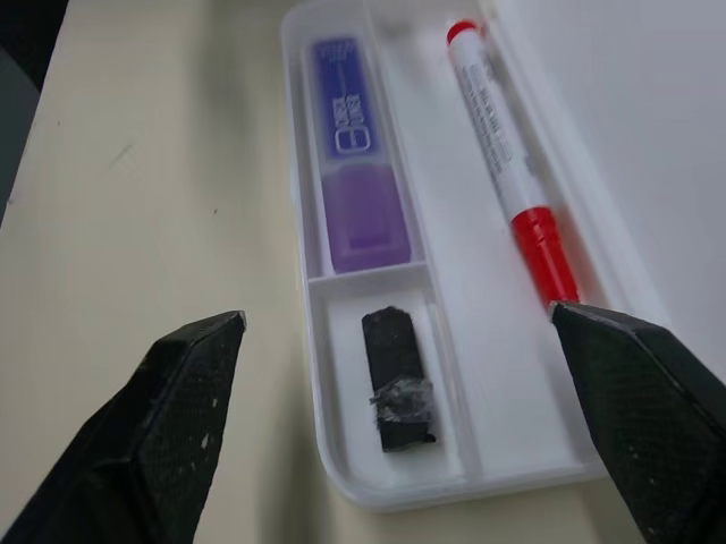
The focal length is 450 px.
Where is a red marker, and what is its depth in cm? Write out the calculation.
Pixel: (530, 215)
Endpoints: (491, 171), (527, 158)
Apparent size = √((527 - 491)² + (171 - 158)²) = 38 px
Real size ≈ 1.3 cm
Distance from the camera = focal length × real size / apparent size = 450 × 1.3 / 38 = 15.4 cm
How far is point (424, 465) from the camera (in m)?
0.122
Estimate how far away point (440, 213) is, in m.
0.159
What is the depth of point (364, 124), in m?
0.166
